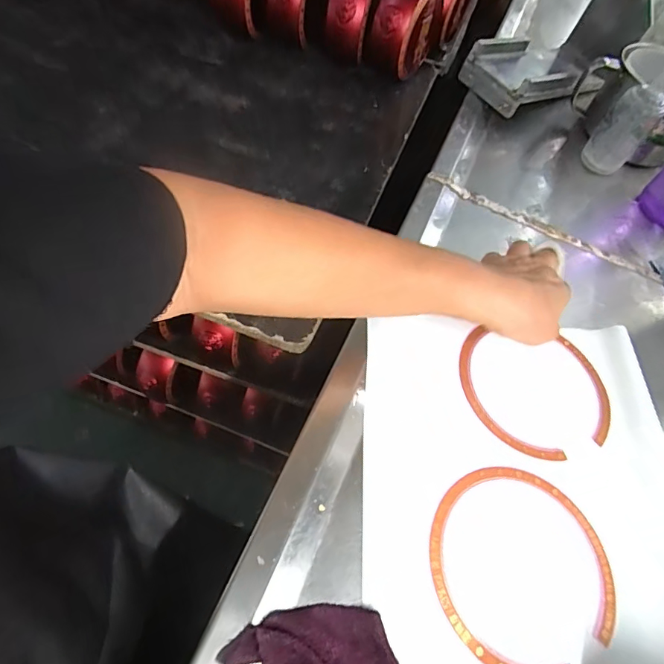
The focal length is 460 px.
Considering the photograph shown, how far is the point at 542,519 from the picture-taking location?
357mm

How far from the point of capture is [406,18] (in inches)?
24.53

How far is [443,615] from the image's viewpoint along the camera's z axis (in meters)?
0.310

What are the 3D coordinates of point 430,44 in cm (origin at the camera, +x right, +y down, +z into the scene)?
(15.6, -45.5, 73.1)

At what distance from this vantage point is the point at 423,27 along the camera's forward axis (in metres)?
0.676

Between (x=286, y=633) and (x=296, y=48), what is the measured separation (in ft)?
2.422

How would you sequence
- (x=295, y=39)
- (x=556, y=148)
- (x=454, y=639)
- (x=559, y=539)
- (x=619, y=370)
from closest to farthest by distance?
(x=454, y=639) < (x=559, y=539) < (x=619, y=370) < (x=556, y=148) < (x=295, y=39)

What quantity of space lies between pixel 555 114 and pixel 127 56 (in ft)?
2.025

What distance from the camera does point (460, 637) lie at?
0.998 ft

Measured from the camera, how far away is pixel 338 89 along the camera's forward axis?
0.649 metres

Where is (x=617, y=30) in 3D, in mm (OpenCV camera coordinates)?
(425, -448, 688)

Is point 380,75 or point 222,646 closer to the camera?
point 222,646

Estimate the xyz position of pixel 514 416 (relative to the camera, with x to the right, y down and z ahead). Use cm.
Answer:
(15.8, 7.3, 39.9)

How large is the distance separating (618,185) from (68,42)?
80.2 centimetres

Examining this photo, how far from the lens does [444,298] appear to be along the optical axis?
0.322 metres

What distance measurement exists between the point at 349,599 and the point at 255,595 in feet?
0.202

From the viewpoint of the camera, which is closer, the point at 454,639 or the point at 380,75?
the point at 454,639

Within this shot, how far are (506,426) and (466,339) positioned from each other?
0.270 ft

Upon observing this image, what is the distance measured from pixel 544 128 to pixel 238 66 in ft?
1.486

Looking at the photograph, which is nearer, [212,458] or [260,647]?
[260,647]

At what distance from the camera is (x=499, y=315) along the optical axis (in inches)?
12.98

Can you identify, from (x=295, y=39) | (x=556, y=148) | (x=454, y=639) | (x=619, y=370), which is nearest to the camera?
(x=454, y=639)

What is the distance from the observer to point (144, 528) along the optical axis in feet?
1.376
